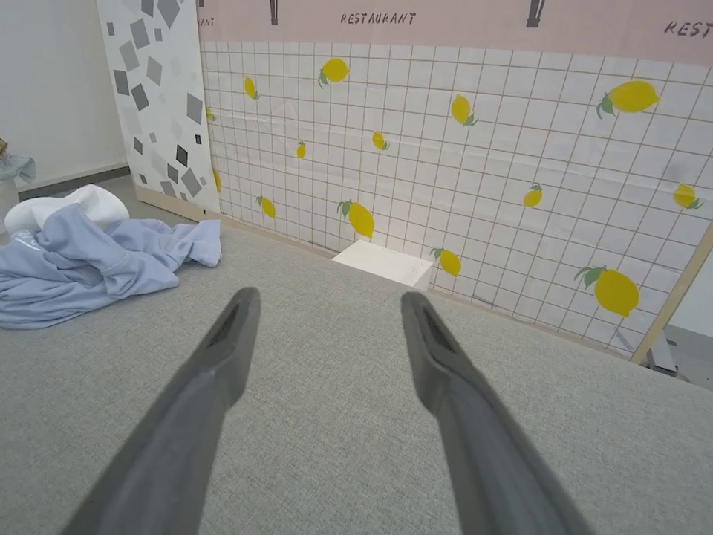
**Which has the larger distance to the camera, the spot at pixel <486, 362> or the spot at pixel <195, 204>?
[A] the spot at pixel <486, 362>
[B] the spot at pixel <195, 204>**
[B]

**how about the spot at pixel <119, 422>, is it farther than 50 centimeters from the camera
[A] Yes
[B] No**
[B]

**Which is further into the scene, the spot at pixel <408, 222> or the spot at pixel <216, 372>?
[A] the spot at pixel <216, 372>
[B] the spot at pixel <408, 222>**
[B]

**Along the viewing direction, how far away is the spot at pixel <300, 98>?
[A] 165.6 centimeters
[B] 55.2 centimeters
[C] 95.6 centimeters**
[C]

